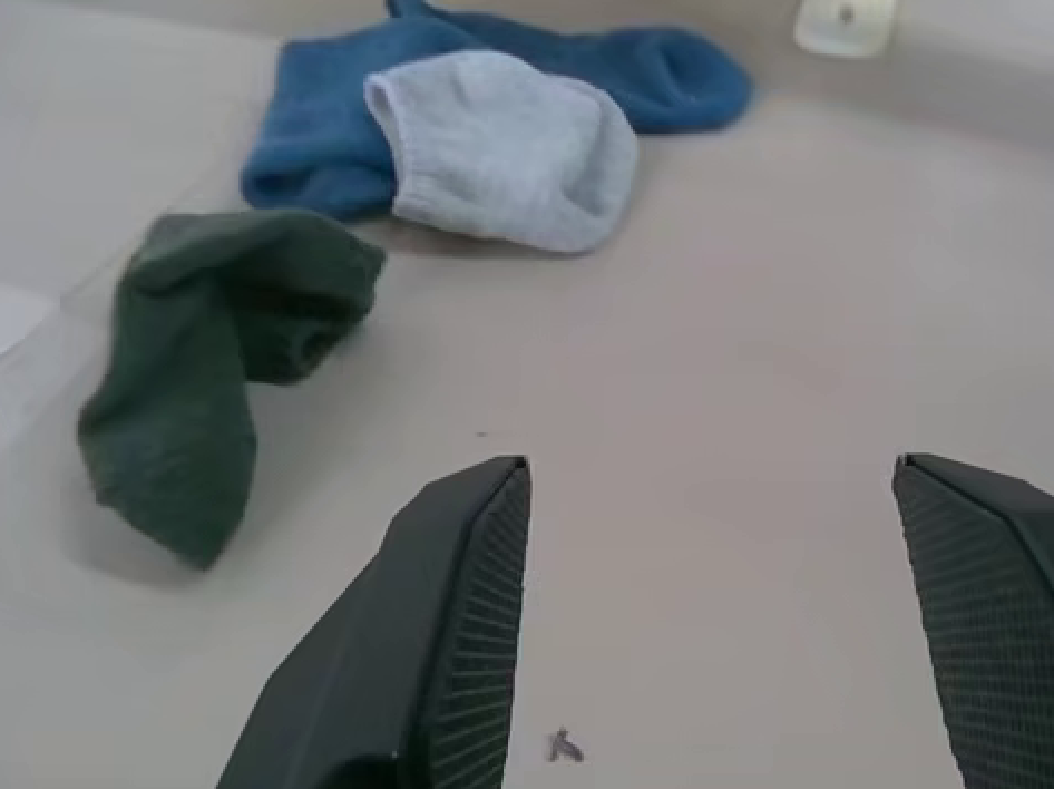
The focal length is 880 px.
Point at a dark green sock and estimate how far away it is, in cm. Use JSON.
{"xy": [232, 299], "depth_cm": 25.1}
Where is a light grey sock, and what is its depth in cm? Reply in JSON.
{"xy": [513, 152], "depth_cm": 30.8}
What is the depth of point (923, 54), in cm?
41.3
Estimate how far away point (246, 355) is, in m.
0.26
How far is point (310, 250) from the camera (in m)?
0.26
